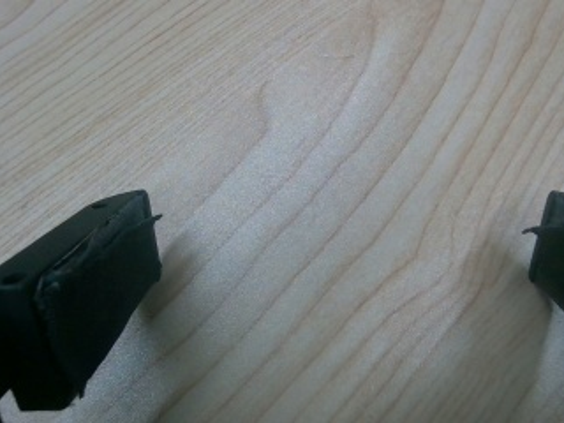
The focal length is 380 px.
[INFO] range to the surface at (374, 34): 124 millimeters
[INFO] viewer distance to the surface at (342, 148): 108 millimeters
[INFO] farther of the surface at (538, 150) and the surface at (543, 404): The surface at (538, 150)
[INFO] estimated depth of the surface at (494, 73): 115 millimeters
[INFO] camera-to-surface at (494, 23) distance: 122 millimeters
[INFO] Euclidean the surface at (374, 34)–the surface at (494, 23): 41 millimeters
[INFO] the surface at (494, 73) to the surface at (543, 404) dist: 94 millimeters
